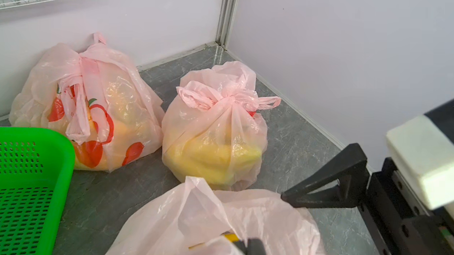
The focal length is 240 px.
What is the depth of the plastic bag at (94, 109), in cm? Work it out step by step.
Real size ≈ 17.5 cm
Edges: (72, 142), (129, 58)
Apparent size = √((129 − 72)² + (142 − 58)²) = 102 px
Distance = focal length × real size / apparent size = 240 × 17.5 / 102 = 41.2 cm
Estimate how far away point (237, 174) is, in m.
0.469
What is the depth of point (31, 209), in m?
0.397
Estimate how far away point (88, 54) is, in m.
0.440
